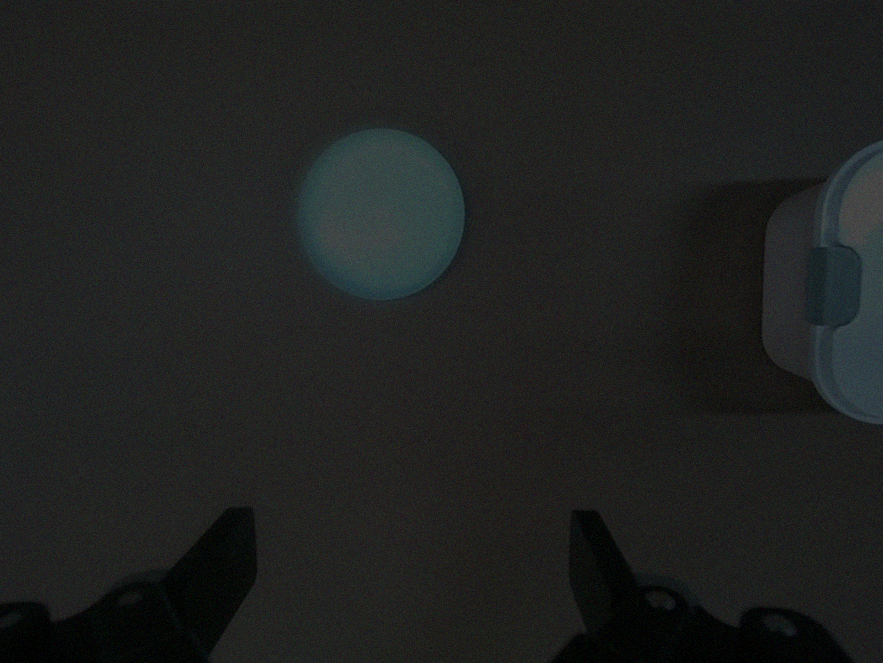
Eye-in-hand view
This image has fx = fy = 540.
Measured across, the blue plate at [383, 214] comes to 18.7 centimetres.
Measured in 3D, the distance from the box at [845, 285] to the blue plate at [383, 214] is 43.9 centimetres.
